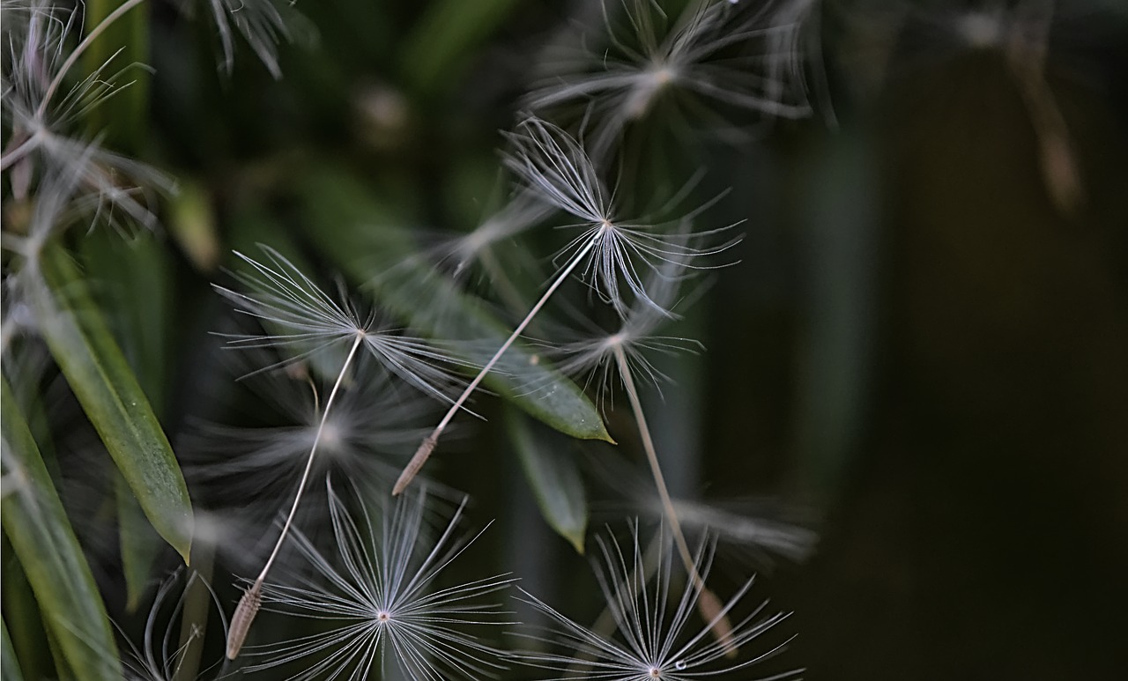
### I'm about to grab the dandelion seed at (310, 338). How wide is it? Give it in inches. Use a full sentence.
The width of the dandelion seed at (310, 338) is 0.3 in.

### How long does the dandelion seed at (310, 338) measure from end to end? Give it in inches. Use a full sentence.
Tip to tip, the dandelion seed at (310, 338) measures about 0.6 in.

